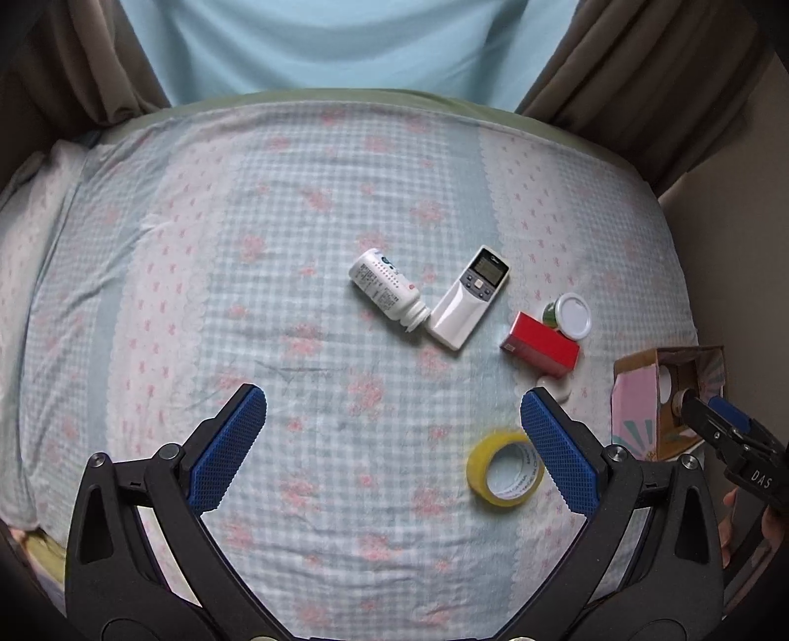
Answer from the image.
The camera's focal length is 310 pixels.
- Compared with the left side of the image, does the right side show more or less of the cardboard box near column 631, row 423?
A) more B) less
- A
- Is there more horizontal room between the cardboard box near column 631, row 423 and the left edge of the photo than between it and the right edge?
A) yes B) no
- A
